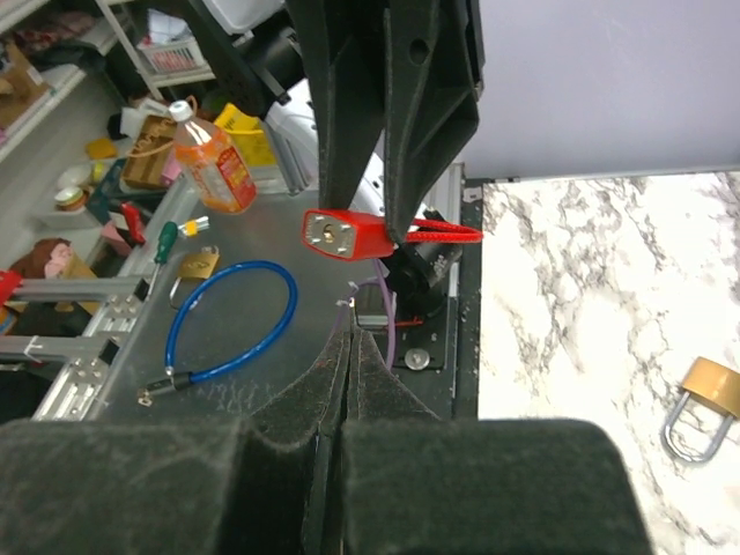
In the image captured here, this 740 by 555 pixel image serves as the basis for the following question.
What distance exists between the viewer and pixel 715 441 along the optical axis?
1.465ft

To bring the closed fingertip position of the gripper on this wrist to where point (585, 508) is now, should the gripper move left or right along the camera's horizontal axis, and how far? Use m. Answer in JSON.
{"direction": "right", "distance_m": 0.021}

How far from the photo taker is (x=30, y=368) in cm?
74.7

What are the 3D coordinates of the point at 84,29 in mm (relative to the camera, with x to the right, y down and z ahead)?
(-1365, -1187, 2125)

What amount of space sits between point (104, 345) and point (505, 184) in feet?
2.185

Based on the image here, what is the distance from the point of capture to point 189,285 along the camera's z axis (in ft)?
2.401

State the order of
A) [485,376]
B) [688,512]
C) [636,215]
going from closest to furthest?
1. [688,512]
2. [485,376]
3. [636,215]

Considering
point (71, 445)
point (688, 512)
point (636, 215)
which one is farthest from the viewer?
point (636, 215)

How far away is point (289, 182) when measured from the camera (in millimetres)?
825

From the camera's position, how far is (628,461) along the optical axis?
453mm

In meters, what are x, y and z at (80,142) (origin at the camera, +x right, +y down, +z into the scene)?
(-1.605, -0.752, 2.461)

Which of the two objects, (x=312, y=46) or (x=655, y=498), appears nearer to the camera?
(x=312, y=46)

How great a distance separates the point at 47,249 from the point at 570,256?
73.35 inches

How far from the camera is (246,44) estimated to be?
16.88 inches

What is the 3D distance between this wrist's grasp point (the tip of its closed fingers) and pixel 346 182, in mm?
103

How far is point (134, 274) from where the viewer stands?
2.558 feet

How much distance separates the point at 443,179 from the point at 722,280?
0.416 m

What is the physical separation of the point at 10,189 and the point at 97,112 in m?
0.742

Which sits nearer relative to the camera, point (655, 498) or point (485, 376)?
point (655, 498)

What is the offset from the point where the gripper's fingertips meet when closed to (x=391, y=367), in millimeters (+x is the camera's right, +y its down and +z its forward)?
(29, 89, 420)

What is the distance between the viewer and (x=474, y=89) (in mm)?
215

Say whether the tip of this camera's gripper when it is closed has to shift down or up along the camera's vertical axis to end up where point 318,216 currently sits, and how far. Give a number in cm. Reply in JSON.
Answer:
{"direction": "up", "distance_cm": 4.8}

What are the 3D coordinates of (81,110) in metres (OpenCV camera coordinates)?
(-1.603, -0.932, 2.467)

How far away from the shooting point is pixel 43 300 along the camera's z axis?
2.578 ft

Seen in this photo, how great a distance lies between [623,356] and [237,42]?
530 mm

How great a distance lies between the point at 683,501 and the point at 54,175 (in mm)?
2804

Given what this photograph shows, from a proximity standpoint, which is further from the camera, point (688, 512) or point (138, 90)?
point (138, 90)
